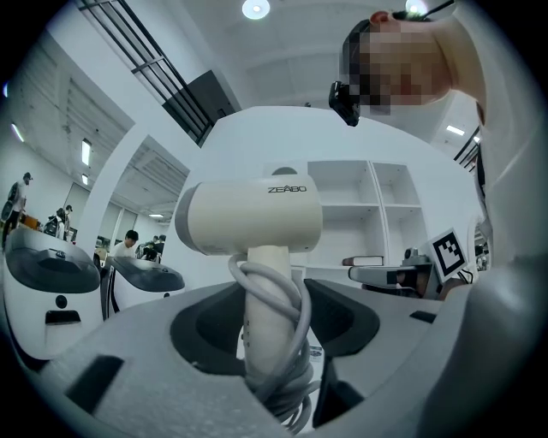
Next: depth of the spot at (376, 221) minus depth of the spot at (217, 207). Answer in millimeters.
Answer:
510
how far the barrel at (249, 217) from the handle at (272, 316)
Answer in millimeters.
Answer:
70
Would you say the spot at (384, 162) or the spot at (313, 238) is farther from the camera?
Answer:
spot at (384, 162)
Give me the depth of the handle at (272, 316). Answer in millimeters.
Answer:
73
